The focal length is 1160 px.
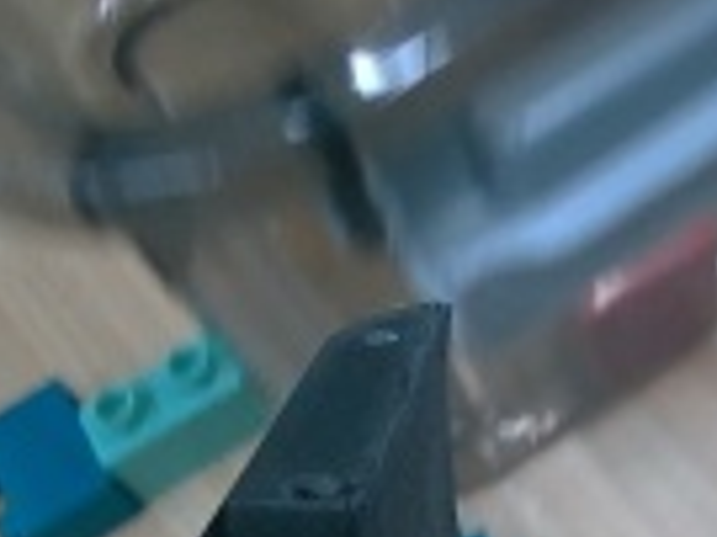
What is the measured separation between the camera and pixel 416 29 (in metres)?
0.122

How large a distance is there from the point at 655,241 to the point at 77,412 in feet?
0.516

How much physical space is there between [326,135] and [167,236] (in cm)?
2.0

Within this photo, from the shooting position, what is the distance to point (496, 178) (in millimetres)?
135

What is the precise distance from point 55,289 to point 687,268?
0.511 feet

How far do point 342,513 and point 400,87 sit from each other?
0.194 ft

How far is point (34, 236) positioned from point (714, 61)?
0.209m

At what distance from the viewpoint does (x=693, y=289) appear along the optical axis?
0.716ft

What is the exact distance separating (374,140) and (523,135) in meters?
0.020

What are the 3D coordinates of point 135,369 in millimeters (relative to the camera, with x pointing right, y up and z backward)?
(-48, -23, -274)

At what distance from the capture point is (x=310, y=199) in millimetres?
133

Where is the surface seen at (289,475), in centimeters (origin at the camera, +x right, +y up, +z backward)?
(-0.4, -1.3, -7.6)

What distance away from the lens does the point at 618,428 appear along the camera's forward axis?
230 millimetres

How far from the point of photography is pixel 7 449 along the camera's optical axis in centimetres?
25.1

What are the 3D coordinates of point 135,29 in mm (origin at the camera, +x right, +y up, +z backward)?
(-59, 66, -344)

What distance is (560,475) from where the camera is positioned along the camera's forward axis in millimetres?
228

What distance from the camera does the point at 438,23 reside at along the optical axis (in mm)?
123

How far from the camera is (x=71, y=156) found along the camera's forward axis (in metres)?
0.124
